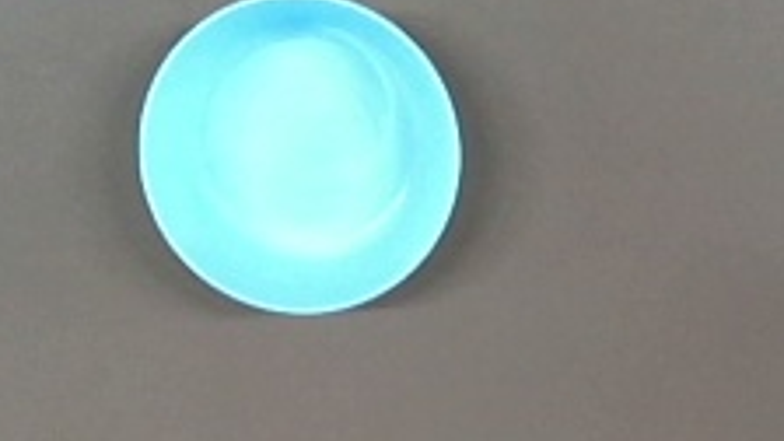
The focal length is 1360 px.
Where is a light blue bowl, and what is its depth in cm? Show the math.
Location: (302, 138)
Endpoints: (141, 154), (460, 154)
Size in pixels = 460 − 141 = 319 px
Actual size ≈ 12.2 cm
Distance = focal length × actual size / size in pixels = 1360 × 12.2 / 319 = 52.0 cm
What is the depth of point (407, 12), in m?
0.534
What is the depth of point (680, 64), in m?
0.545
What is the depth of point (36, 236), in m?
0.554
